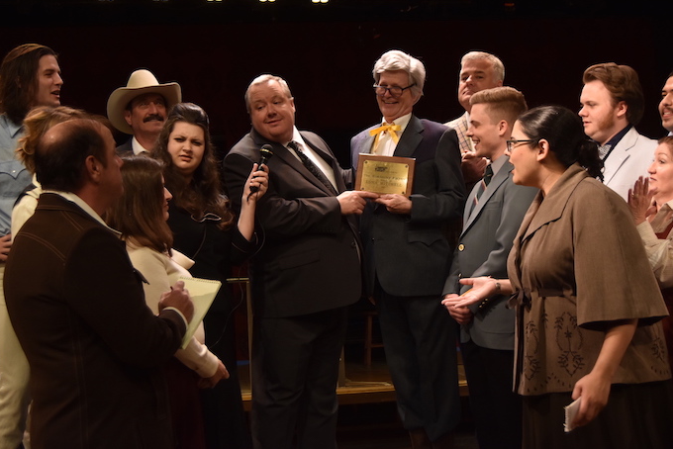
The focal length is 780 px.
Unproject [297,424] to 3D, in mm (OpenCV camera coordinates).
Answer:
(-171, 875, 3416)

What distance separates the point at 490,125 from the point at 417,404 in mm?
1251

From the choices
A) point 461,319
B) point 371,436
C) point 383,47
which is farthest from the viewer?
point 383,47

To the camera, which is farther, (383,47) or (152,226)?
(383,47)

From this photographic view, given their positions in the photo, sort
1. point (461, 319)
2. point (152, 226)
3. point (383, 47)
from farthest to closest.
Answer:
point (383, 47) → point (461, 319) → point (152, 226)

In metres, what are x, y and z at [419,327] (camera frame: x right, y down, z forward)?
(0.36, 0.45, 3.42)

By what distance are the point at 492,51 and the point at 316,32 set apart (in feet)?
5.71

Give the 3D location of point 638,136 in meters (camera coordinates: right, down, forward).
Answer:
(1.30, -0.38, 3.37)

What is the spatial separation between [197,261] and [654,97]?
609cm

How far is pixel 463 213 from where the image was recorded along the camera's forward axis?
11.6ft

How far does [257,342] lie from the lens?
3.37 m

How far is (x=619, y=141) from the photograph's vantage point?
132 inches

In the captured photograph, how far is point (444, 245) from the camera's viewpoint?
3.51 metres

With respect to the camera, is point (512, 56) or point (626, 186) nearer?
point (626, 186)

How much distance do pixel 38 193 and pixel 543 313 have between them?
1788 mm

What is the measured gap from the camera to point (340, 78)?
7.52m

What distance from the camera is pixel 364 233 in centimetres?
363

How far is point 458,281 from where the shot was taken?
3241 mm

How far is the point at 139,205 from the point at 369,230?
138cm

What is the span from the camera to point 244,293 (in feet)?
15.2

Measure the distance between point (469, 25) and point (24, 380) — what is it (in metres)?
5.86

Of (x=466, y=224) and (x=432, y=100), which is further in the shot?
(x=432, y=100)

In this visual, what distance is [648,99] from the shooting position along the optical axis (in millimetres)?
7822
